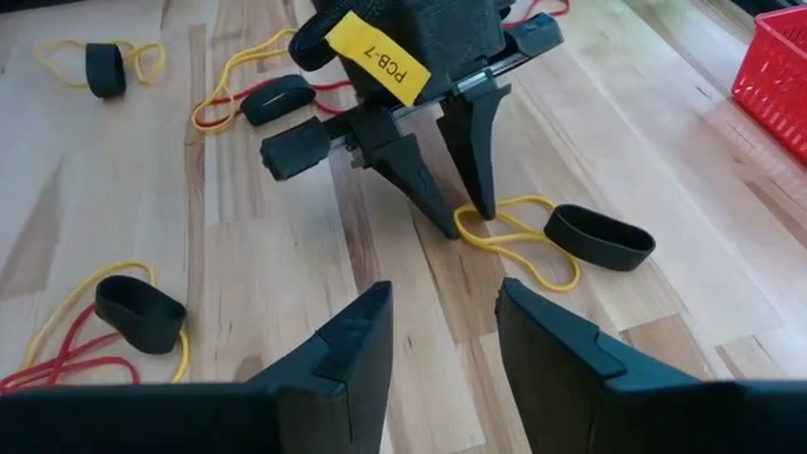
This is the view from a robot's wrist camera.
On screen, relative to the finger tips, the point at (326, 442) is lower.
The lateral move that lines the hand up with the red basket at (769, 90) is 0.239 meters right.
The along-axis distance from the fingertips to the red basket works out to 0.204 meters.
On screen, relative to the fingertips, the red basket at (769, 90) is higher.
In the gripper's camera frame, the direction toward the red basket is up.
